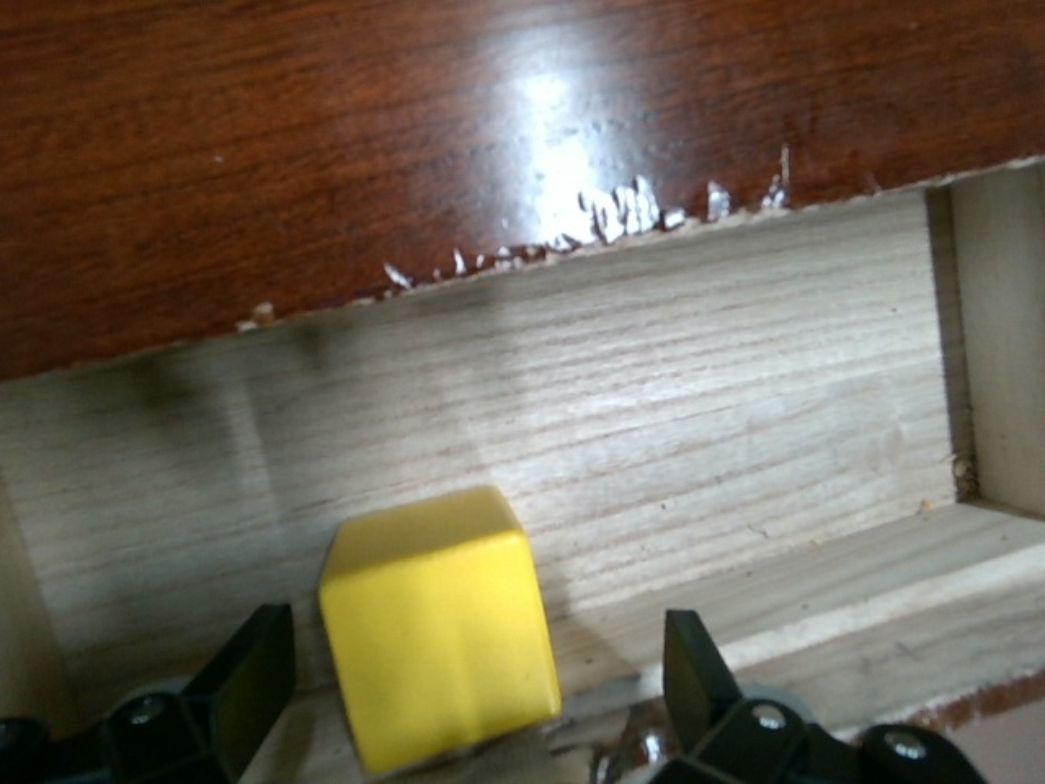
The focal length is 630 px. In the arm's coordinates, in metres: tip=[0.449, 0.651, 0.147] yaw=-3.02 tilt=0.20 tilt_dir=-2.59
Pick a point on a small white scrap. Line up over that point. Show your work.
Small white scrap: at (394, 273)
Where the gripper would land: (485, 624)
Error right in the image ≈ -0.020 m
Error up in the image ≈ 0.082 m
Image right, in the arm's axes = (cos(yaw), sin(yaw)) = (cos(-3.02), sin(-3.02)) = (-0.993, -0.121)
Image up, in the arm's axes = (-sin(yaw), cos(yaw)) = (0.121, -0.993)
Move = error right × image right + error up × image up = -0.020 × (-0.993, -0.121) + 0.082 × (0.121, -0.993) = (0.030, -0.079) m
Goal = tip + move = (0.449, 0.651) + (0.030, -0.079) = (0.479, 0.572) m
Distance to move = √(0.030² + (-0.079)²) = 0.085 m
Lined up before moving (within 0.02 m)? 0.085 ≥ 0.02, so no
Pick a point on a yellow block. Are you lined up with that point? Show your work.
Yellow block: at (430, 595)
Where the gripper would land: (485, 624)
Error right in the image ≈ -0.014 m
Error up in the image ≈ 0.014 m
Image right, in the arm's axes = (cos(yaw), sin(yaw)) = (cos(-3.02), sin(-3.02)) = (-0.993, -0.121)
Image up, in the arm's axes = (-sin(yaw), cos(yaw)) = (0.121, -0.993)
Move = error right × image right + error up × image up = -0.014 × (-0.993, -0.121) + 0.014 × (0.121, -0.993) = (0.016, -0.012) m
Goal = tip + move = (0.449, 0.651) + (0.016, -0.012) = (0.465, 0.639) m
Distance to move = √(0.016² + (-0.012)²) = 0.02000 m
Lined up (within 0.02 m)? 0.02000 ≥ 0.02, so no
